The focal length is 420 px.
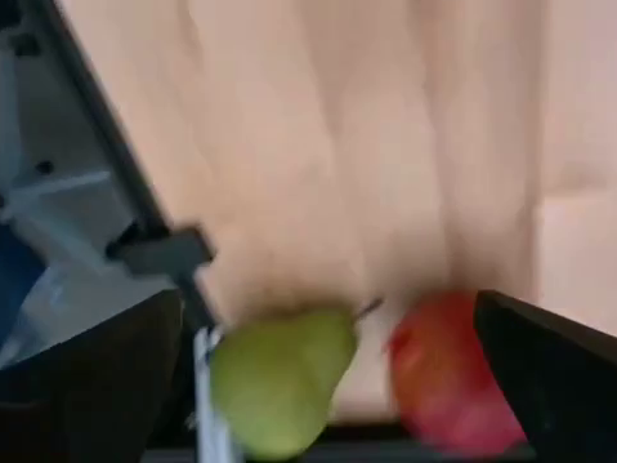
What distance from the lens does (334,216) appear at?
0.221 meters

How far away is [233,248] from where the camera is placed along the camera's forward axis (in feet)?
0.779

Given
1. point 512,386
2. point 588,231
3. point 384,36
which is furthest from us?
point 588,231

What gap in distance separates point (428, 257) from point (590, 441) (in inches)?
6.23

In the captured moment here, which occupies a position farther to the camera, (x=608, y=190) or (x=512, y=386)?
(x=608, y=190)

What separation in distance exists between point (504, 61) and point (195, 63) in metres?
0.134

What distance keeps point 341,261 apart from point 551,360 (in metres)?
0.157

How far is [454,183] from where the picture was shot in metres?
0.206

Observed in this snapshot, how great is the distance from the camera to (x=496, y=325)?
0.323 ft

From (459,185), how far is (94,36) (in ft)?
0.605

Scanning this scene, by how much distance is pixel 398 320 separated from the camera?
0.253 meters

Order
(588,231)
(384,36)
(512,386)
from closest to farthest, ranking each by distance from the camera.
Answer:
(512,386)
(384,36)
(588,231)

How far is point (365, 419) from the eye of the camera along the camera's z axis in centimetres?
30.2

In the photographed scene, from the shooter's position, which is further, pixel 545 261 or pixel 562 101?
pixel 545 261

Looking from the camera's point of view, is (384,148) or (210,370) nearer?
(384,148)

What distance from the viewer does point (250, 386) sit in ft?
0.732

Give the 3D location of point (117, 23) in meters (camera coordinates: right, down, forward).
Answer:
(-0.085, -0.093, 0.182)

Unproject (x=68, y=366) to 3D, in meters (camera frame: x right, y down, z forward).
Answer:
(-0.038, 0.021, 0.063)

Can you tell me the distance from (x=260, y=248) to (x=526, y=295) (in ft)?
0.494

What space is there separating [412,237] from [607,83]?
0.106 metres

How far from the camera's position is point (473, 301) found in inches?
8.77

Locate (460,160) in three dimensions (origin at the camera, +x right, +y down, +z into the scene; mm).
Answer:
(72, -34, 200)

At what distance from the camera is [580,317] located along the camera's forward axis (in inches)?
9.41
